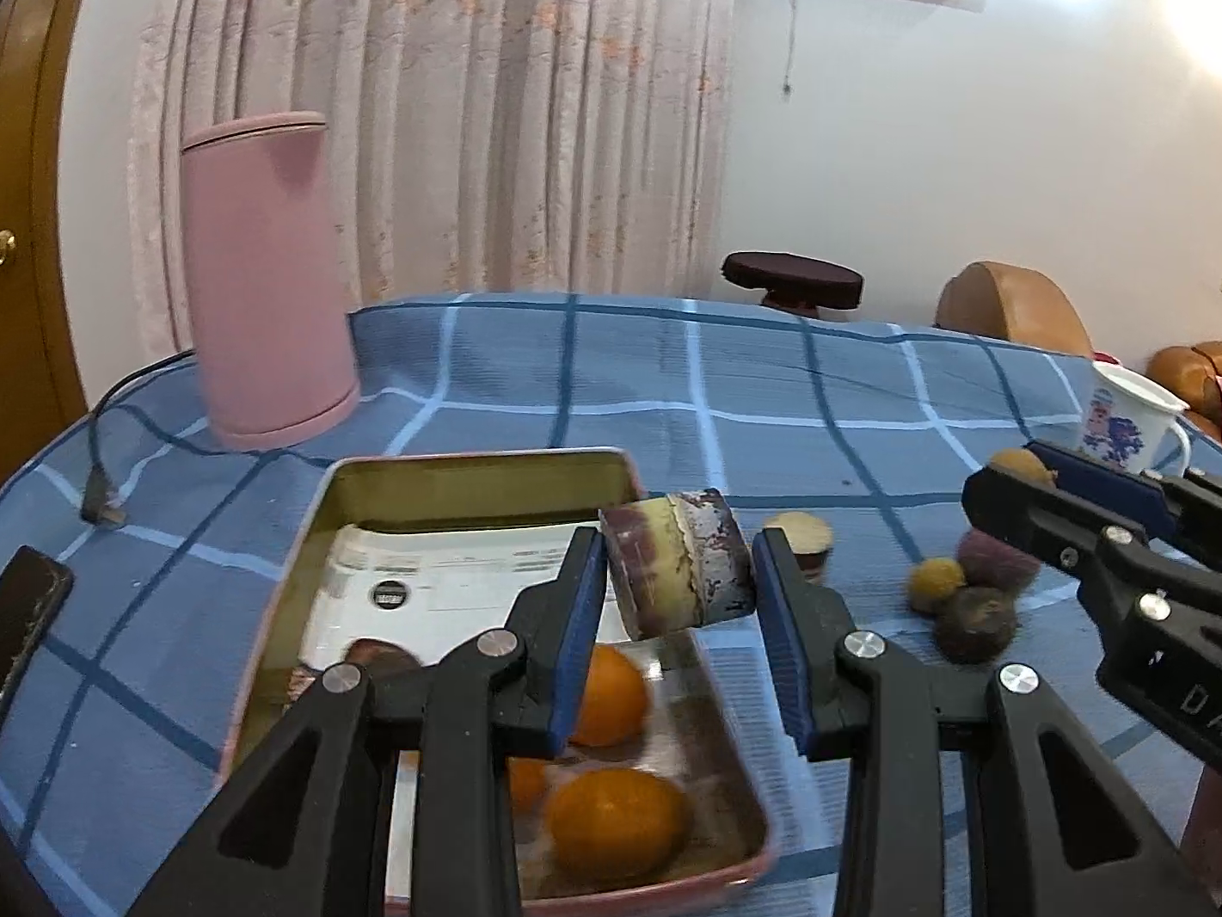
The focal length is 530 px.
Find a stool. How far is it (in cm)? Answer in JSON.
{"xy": [800, 286], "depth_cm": 203.5}
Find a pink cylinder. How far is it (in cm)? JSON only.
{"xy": [270, 332], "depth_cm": 27.2}
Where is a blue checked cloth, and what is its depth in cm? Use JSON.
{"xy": [862, 425], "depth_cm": 40.5}
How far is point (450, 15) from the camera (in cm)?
89.3
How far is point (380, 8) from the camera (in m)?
0.735
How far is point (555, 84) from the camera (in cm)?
128.5
